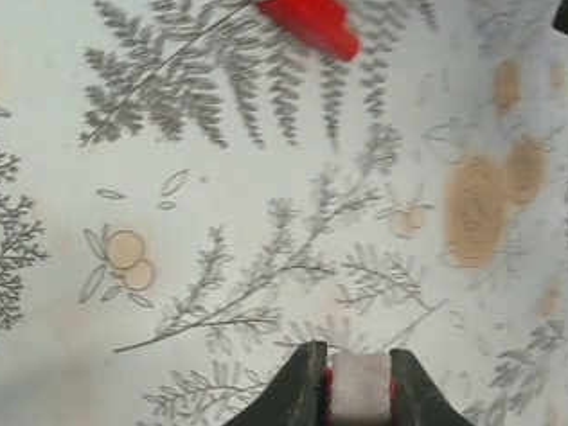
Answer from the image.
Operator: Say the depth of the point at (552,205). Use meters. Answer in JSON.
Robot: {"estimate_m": 0.320}
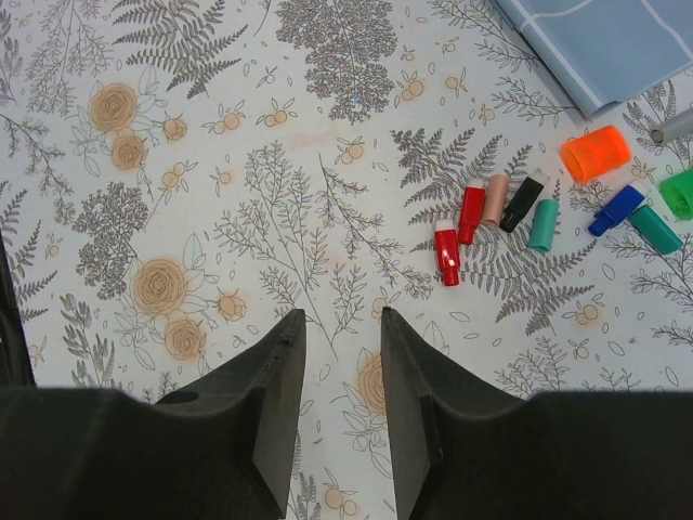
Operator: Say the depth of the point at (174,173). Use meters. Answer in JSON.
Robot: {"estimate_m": 0.305}
